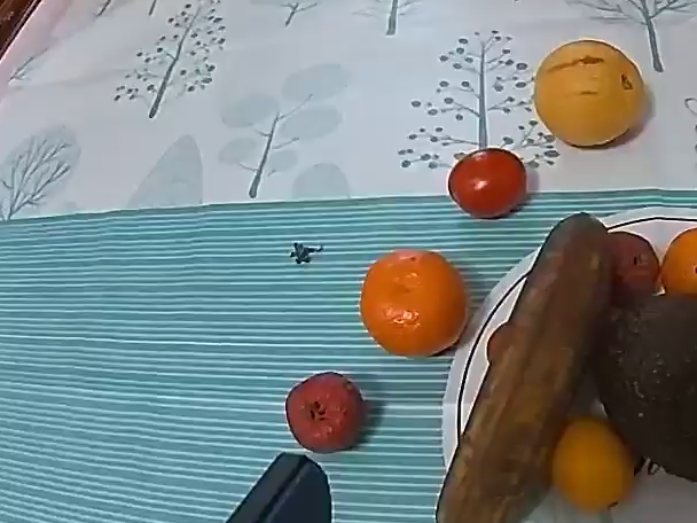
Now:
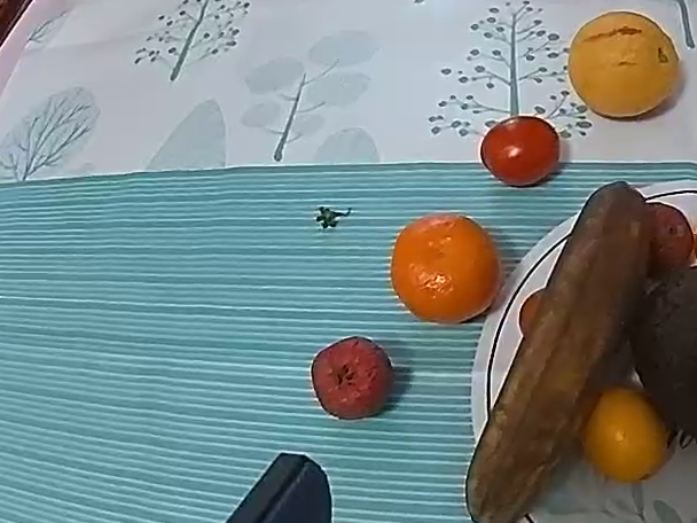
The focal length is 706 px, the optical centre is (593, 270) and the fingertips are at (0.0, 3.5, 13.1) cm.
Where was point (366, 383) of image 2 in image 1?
[338, 418]
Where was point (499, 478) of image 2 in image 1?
[467, 510]
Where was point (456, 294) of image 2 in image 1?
[424, 328]
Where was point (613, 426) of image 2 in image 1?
[579, 455]
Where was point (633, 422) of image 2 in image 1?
[599, 451]
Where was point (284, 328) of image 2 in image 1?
[260, 364]
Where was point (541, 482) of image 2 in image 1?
[510, 512]
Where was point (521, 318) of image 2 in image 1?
[488, 350]
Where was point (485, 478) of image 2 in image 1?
[454, 510]
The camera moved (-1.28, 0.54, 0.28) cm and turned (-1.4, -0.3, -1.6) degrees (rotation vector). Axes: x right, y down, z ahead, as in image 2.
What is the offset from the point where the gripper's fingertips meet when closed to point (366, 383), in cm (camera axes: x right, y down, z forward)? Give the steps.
Same point in image 1: (338, 418)
Lens distortion: too large to triangulate
Estimated depth: about 26.0 cm
Right of the camera: about -8.7 cm
Down from the camera: about 4.4 cm
Offset = (right, down, depth) - fingertips = (-8.7, 4.4, 26.0) - (0.0, 3.5, 13.1) = (-8.7, 0.9, 12.9) cm
If I closed now, would that point be between the fingertips? no
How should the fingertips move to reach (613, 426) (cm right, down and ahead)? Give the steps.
Same point in image 1: (579, 455)
Lens distortion: small
With the camera's turn undone = (579, 455) rotated by (1.4, 0.3, 1.6) degrees = (578, 436)
Disparity in x = 578 - 613 = -35 px
Pixels from centre = 578 - 593 = -15 px
Depth = (focal length * move right - pixels from centre * move ahead) / disparity = (706 * (-1.28) - (-15) * 0.28) / (-35) = (-903.68 - (-4.2)) / (-35) = -899.48 / (-35) = 25.7 cm
Right of the camera = (x - centre x) * depth / focal length = (613 - 593) * 25.7 / 706 = 0.7 cm
Down from the camera = (y - centre y) * depth / focal length = (426 - 270) * 25.7 / 706 = 5.7 cm
Offset = (right, down, depth) - fingertips = (0.7, 5.7, 25.7) - (0.0, 3.5, 13.1) = (0.7, 2.2, 12.6) cm
If I closed now, would that point be between the fingertips? no
